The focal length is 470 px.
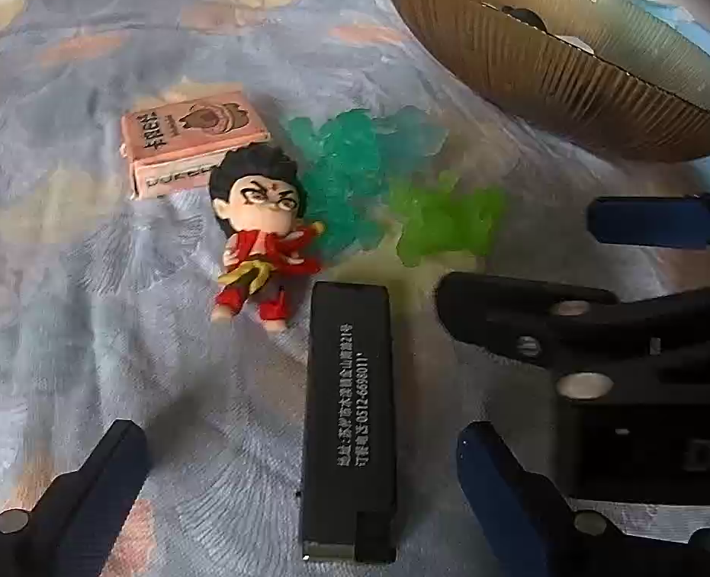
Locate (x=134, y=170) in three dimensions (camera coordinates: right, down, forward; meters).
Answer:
(-0.078, -0.044, 0.152)

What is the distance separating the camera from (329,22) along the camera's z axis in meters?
0.289

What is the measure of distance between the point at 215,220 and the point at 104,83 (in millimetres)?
118

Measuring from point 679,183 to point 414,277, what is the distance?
0.218 m

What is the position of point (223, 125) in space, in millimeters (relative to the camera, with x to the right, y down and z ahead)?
(-50, -64, 171)

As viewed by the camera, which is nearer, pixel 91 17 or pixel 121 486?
pixel 121 486

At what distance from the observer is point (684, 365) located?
0.202 ft

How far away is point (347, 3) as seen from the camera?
309mm

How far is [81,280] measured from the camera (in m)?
0.139

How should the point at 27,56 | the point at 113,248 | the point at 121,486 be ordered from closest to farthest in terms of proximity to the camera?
the point at 121,486, the point at 113,248, the point at 27,56

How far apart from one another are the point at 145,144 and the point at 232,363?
92 mm

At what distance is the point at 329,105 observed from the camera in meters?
0.220

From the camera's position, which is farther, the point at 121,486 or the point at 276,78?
the point at 276,78

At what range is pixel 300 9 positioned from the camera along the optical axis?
29.1 cm

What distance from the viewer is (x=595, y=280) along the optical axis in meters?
0.173

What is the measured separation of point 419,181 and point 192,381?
0.100m

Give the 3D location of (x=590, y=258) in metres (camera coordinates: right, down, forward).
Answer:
(0.100, -0.013, 0.181)

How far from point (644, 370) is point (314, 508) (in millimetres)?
76

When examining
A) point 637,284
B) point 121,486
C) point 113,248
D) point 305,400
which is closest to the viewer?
point 121,486

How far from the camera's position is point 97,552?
0.239 ft

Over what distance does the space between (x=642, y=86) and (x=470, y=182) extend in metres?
0.089

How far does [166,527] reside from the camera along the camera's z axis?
0.099 meters

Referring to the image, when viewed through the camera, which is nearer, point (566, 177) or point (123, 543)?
point (123, 543)
